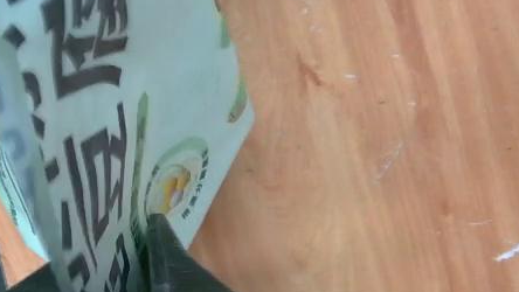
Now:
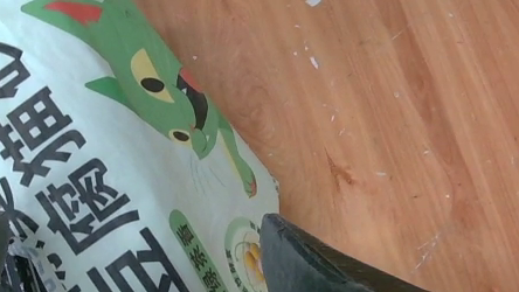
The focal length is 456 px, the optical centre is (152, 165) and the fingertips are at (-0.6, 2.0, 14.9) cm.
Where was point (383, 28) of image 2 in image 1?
out of view
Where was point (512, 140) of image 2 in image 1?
[476, 49]
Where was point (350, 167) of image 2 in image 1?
[318, 67]
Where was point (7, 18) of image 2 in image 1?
out of view
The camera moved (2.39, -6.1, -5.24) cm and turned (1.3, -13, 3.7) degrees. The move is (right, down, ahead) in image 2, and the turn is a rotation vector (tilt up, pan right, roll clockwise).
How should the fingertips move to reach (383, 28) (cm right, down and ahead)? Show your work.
Match in image 1: out of view, so can't triangulate
Depth ≈ 28.5 cm
Right of the camera ≈ 14.7 cm
Down from the camera ≈ -8.6 cm
From the fingertips = (right, down, depth) − fingertips = (14.7, -8.6, 28.5) − (-0.6, 2.0, 14.9) = (15.3, -10.6, 13.6) cm
Between the fingers? no
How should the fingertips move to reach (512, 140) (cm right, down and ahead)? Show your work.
Match in image 1: (476, 49)
Lens distortion: small
Without the rotation = (476, 49) rotated by (-1.3, 13, -3.7) degrees = (651, 7)
Parallax in x = 651 − 512 = 139 px
Pixels from centre = 651 − 152 = 499 px
Depth = (focal length × move right − pixels from centre × move ahead) / parallax = (456 × 2.39 − 499 × (-5.24)) / 139 = (1089.84 − (-2614.76)) / 139 = 3704.6 / 139 = 26.7 cm
Right of the camera ≈ 21.4 cm
Down from the camera ≈ -1.4 cm
From the fingertips = (right, down, depth) − fingertips = (21.4, -1.4, 26.7) − (-0.6, 2.0, 14.9) = (22.0, -3.4, 11.8) cm
Between the fingers? no
